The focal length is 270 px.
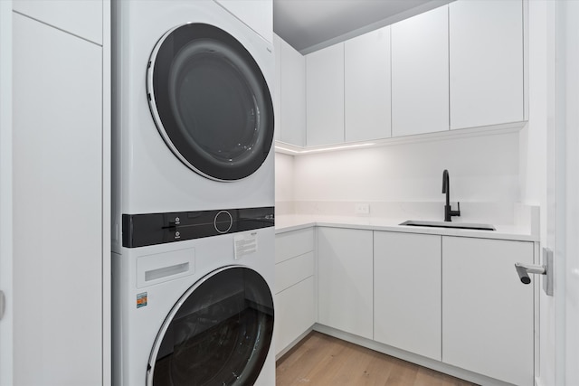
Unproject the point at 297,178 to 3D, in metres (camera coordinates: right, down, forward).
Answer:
(0.08, -0.15, 2.88)

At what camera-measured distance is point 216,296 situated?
98cm

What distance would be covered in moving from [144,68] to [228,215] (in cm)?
54

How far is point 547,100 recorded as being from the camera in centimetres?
71

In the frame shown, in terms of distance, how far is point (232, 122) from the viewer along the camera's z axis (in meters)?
1.02

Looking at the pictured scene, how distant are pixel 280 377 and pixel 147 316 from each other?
1.20 m

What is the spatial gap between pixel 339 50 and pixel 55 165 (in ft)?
7.19

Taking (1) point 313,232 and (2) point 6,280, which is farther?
(1) point 313,232

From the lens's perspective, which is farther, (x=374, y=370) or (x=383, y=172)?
(x=383, y=172)

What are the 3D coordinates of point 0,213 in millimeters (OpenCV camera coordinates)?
(-578, 42, 540)

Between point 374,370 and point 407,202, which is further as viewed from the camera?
point 407,202

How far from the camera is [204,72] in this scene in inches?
36.2

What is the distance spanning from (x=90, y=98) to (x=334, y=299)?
1.89 m

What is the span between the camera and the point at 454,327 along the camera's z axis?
5.22 ft

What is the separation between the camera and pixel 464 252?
1560 millimetres

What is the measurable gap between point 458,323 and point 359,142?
1400 millimetres

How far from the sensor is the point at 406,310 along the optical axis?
5.72 feet

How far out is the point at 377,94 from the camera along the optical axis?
208 centimetres

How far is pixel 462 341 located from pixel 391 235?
703mm

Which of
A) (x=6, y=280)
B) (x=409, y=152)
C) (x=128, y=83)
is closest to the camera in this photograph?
(x=6, y=280)

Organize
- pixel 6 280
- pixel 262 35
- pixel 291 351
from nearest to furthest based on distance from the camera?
pixel 6 280 < pixel 262 35 < pixel 291 351

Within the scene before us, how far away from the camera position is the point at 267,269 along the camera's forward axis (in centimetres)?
121

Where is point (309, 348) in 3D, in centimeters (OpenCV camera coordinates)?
(15, 113, 195)
